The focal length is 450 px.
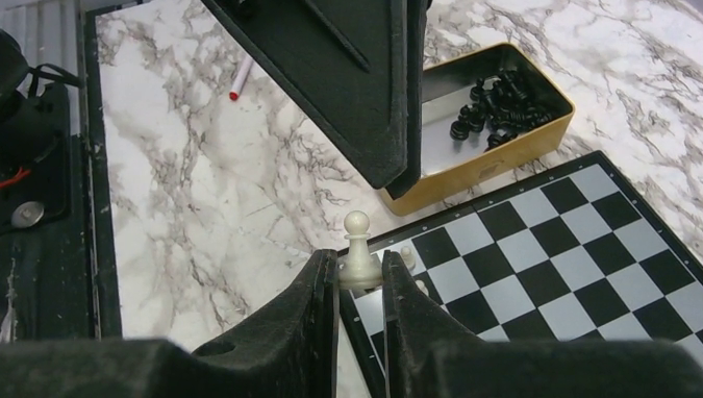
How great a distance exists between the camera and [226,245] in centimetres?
41.7

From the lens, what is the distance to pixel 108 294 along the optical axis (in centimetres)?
40.5

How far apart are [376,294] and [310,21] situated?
254 mm

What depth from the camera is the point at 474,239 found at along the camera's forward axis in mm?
378

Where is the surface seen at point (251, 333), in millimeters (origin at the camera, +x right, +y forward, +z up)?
(-18, 82, -24)

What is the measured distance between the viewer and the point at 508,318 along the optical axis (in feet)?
1.110

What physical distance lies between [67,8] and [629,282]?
29.77 inches

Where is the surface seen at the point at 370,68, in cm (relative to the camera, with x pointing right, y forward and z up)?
(0.6, 14.3, 4.1)

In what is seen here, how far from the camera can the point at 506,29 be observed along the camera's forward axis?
545mm

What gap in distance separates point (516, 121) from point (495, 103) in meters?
0.029

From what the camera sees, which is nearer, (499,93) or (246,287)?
(246,287)

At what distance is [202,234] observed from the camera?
425mm

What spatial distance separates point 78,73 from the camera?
56.7 cm

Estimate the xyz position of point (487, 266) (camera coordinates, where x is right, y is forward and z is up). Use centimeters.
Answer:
(11.2, 36.4, -5.5)

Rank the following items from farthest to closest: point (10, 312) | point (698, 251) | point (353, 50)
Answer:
point (10, 312)
point (698, 251)
point (353, 50)

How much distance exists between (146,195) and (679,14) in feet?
2.150

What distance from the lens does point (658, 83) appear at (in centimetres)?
47.6

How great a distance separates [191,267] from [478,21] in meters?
0.439

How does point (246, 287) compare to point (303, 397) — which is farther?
point (246, 287)

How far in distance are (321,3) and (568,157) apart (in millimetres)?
365

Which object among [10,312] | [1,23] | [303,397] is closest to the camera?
[303,397]

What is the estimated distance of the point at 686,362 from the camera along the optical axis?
0.032 meters
